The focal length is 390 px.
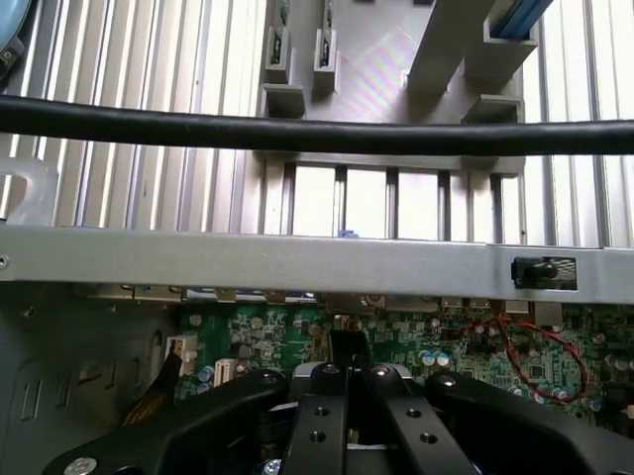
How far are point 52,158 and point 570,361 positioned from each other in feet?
1.32

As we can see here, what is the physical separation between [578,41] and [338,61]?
20.1 centimetres

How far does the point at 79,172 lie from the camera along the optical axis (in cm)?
29.6

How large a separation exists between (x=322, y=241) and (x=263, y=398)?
0.152ft

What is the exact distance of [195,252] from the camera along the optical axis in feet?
0.38

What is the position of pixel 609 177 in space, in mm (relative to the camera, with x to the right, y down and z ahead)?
(227, -50, 298)

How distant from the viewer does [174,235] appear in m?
0.12

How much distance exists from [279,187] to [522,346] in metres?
0.20

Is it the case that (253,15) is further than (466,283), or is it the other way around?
(253,15)

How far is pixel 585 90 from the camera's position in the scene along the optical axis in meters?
0.31

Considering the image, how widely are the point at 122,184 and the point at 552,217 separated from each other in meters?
0.33

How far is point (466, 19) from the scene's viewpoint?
0.730 ft

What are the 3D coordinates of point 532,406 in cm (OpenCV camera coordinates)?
(5.2, 4.0, 9.3)

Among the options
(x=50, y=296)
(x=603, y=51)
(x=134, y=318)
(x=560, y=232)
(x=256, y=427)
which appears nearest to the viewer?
(x=256, y=427)

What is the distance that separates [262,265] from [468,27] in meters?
0.21

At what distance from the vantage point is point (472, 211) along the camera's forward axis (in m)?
0.29

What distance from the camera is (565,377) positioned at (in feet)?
0.83

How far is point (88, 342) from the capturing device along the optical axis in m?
0.17

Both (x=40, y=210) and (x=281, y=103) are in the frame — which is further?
(x=281, y=103)

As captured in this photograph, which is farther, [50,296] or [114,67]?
[114,67]

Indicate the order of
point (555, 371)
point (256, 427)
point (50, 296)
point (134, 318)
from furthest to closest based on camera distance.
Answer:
point (555, 371)
point (134, 318)
point (50, 296)
point (256, 427)

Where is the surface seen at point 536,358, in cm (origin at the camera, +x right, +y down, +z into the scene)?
(14.5, 7.7, 25.5)

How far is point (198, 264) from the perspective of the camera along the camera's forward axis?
116mm
